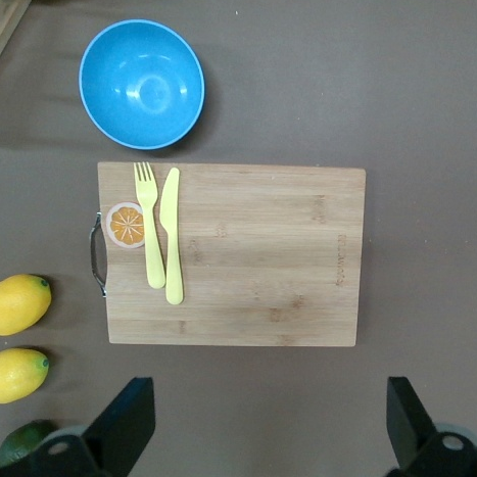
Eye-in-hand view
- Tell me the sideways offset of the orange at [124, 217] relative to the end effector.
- left by 20.3 centimeters
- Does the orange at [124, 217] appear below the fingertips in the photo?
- no
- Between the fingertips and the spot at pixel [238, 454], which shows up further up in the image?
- the fingertips
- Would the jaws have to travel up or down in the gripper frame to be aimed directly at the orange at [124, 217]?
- up
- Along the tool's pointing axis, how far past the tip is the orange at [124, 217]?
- 32.8 centimeters
